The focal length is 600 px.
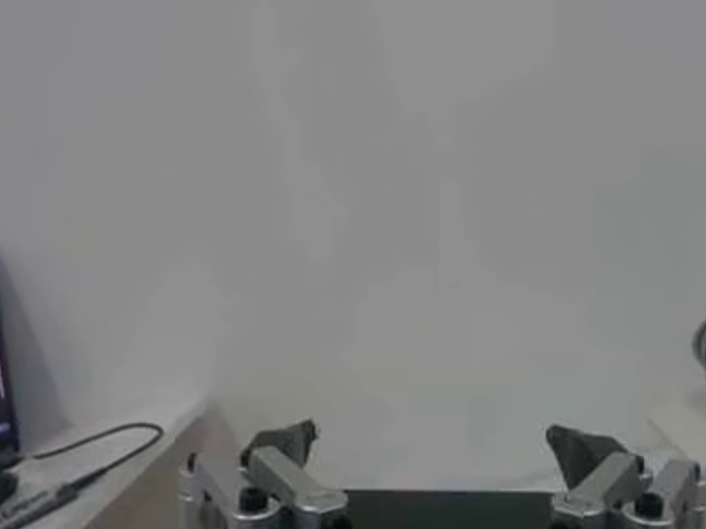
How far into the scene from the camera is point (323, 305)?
0.717m

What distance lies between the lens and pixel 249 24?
70.7 centimetres

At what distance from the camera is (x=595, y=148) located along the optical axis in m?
0.641

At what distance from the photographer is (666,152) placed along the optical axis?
626 mm

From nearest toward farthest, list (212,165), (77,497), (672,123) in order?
(77,497) < (672,123) < (212,165)

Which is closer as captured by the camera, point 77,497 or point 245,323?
point 77,497

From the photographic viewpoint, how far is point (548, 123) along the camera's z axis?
650 millimetres

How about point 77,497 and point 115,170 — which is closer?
point 77,497

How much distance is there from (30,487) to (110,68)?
1.539 feet

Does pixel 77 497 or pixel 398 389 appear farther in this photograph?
pixel 398 389

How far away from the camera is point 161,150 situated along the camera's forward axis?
2.427 ft

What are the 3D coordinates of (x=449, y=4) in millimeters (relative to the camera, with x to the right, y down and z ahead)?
(107, -285, 660)

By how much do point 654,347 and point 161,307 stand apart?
1.921 ft

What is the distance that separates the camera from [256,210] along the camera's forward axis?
2.373 ft

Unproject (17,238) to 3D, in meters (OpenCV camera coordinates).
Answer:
(-0.414, -0.032, 0.786)

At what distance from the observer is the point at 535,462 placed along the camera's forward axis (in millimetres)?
685

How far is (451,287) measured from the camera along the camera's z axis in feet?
2.253

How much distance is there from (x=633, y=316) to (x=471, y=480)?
10.69 inches

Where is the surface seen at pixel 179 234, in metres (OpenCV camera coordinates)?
(-0.206, -0.035, 0.745)

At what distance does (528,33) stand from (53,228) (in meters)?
0.608

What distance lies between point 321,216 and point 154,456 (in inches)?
12.22

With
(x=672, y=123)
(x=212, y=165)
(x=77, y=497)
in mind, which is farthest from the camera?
(x=212, y=165)

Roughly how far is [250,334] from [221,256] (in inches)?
3.94
